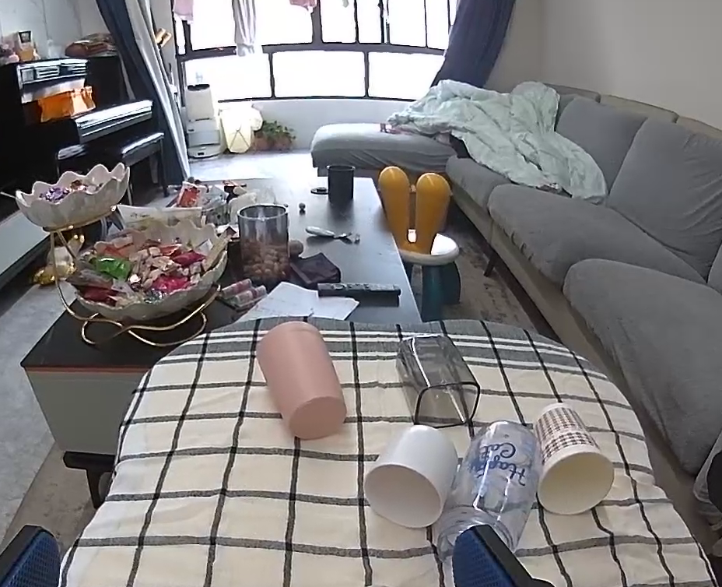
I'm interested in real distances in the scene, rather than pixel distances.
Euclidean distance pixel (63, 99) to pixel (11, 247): 2.8 feet
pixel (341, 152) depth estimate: 8.4 feet
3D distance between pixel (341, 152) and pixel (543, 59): 5.9 feet
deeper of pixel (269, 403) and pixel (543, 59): pixel (543, 59)
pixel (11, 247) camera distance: 5.4 feet
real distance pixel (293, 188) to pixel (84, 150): 4.6 feet
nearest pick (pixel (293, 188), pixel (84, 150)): pixel (293, 188)
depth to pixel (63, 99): 6.3 feet
